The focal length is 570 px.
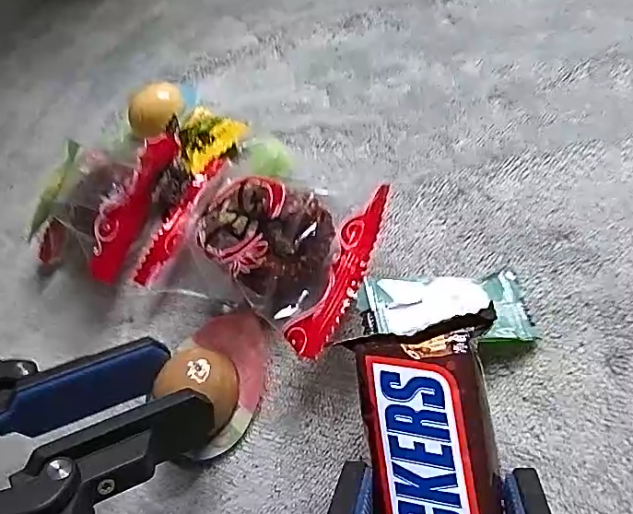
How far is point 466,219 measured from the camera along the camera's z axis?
6.85 inches

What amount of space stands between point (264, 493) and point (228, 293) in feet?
0.209

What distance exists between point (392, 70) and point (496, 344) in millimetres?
123

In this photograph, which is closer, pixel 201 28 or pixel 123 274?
pixel 123 274

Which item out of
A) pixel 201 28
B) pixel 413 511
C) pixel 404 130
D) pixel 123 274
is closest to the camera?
pixel 413 511

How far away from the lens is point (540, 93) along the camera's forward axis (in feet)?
0.614

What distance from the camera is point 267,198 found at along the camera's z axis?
17.4 centimetres

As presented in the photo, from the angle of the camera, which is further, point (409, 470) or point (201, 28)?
point (201, 28)

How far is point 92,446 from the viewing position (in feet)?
0.441

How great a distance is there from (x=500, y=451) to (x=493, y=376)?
21 millimetres

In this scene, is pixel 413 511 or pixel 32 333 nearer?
pixel 413 511

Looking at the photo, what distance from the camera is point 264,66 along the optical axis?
9.92 inches

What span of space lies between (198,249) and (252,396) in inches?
1.99

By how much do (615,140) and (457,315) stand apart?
9.4 centimetres

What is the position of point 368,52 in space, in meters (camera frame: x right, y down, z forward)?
(0.019, -0.087, 0.230)

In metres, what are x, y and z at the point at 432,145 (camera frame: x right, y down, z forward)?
(0.039, -0.040, 0.193)

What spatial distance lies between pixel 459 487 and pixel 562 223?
0.307 feet

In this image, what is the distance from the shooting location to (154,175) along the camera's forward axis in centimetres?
20.4

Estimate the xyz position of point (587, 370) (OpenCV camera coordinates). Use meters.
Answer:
(0.072, 0.030, 0.137)

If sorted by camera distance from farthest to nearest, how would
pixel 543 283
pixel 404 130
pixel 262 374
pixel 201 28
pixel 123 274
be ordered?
pixel 201 28, pixel 123 274, pixel 404 130, pixel 262 374, pixel 543 283

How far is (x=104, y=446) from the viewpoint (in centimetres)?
13.6

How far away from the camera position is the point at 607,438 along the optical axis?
0.416ft

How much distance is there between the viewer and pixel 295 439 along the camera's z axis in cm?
16.1
